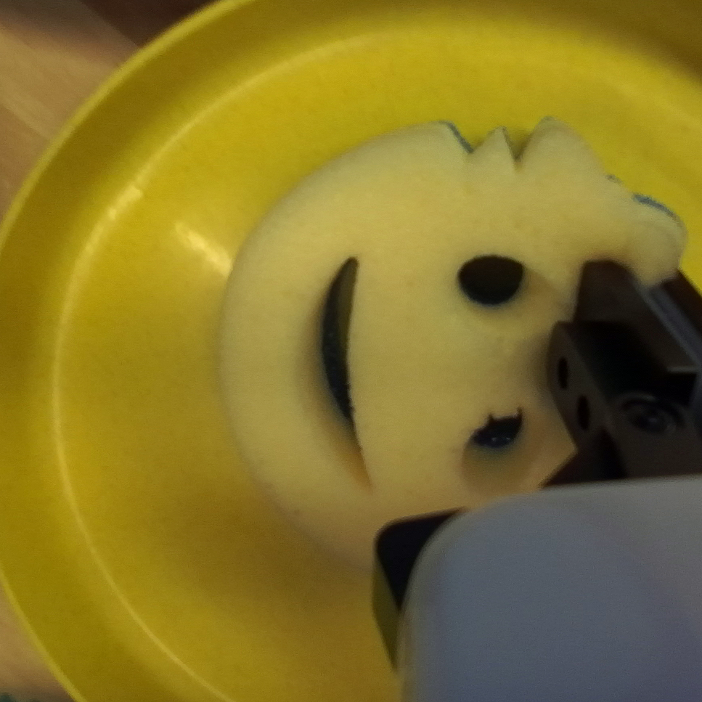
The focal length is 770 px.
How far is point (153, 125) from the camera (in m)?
0.193
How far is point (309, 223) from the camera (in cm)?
16.8
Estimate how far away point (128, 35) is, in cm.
19.9
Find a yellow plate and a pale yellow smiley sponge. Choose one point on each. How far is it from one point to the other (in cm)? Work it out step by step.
Yellow plate: at (475, 30), depth: about 17.9 cm
Pale yellow smiley sponge: at (403, 281), depth: about 16.6 cm
Gap in the image plane: about 6.2 cm
Depth gap = 17.9 - 16.6 = 1.3 cm
Total distance = sqrt(gap in the image plane^2 + depth gap^2) = sqrt(6.2^2 + 1.3^2) = 6.3 cm
